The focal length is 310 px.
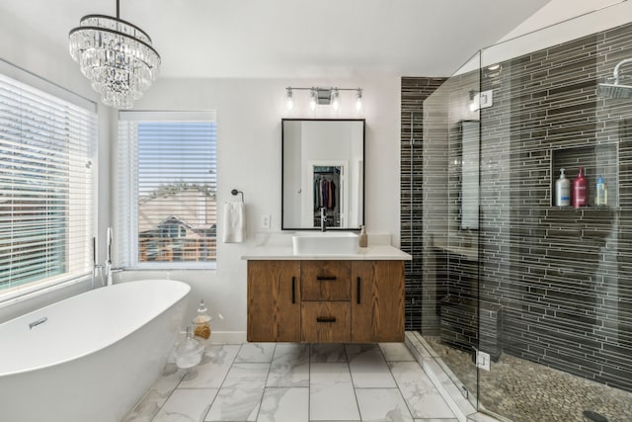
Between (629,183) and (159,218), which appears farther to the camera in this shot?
(159,218)

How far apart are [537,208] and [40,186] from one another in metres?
3.32

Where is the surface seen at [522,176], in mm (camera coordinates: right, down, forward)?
(1329, -222, 1972)

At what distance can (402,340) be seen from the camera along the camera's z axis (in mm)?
2148

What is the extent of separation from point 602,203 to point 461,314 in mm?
1082

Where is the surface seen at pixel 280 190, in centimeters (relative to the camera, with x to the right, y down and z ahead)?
(-31, -18, 273)

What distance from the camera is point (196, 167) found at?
2801mm

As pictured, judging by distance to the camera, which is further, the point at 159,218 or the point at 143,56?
the point at 159,218

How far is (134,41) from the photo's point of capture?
1.44 meters

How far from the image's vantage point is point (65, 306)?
6.68 feet

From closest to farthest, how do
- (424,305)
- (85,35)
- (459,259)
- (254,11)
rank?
(85,35), (254,11), (459,259), (424,305)

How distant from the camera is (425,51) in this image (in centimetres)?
231

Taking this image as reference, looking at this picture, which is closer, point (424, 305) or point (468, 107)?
point (468, 107)

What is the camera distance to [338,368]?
2.27m

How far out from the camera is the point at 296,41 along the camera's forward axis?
213 centimetres

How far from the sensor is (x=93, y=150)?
2.59 metres

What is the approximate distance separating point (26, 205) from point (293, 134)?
6.40ft

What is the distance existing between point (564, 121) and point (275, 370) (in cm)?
250

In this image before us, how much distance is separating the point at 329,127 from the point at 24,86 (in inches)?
83.7

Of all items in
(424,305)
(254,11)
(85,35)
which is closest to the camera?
(85,35)

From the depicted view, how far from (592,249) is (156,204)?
323 cm

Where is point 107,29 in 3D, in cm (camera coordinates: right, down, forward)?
(-93, -81, 137)

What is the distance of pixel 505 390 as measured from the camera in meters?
1.75
